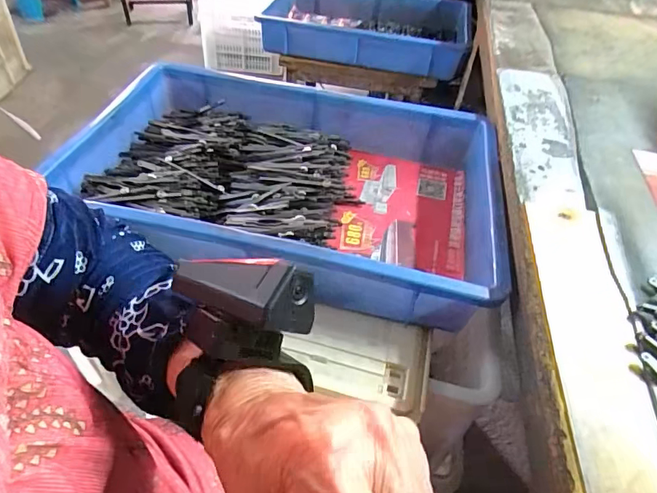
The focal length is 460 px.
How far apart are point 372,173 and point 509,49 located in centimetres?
26.7

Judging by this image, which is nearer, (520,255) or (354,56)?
(520,255)

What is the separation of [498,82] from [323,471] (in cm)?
55.3

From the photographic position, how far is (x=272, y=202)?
0.47 metres

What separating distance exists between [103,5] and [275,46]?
1903 millimetres

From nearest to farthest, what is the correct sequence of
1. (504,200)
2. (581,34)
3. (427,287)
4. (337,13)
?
(427,287) < (504,200) < (581,34) < (337,13)

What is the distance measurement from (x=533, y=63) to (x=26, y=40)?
7.234ft

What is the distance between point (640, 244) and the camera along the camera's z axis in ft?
1.21

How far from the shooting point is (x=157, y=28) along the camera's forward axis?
6.993 ft

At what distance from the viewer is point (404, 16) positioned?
103.5 centimetres

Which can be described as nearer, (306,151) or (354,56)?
(306,151)

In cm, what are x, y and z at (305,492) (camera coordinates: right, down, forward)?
(-0.7, 7.0, 13.1)

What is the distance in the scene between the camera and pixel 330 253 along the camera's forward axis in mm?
380

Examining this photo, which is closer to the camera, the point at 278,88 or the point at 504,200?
the point at 504,200

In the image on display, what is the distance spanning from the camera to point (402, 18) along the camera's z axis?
1.04 meters

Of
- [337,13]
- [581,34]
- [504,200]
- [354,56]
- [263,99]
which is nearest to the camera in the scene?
[504,200]

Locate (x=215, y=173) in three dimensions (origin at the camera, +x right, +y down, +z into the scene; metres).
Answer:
(-0.126, -0.082, 0.506)

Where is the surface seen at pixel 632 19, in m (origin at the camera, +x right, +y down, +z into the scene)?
(0.492, -0.369, 0.769)

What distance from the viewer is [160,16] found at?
215.0 centimetres

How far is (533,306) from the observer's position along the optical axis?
1.084 feet

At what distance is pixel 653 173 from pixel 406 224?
234 mm

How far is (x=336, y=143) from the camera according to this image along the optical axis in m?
0.55

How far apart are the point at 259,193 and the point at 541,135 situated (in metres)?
0.30
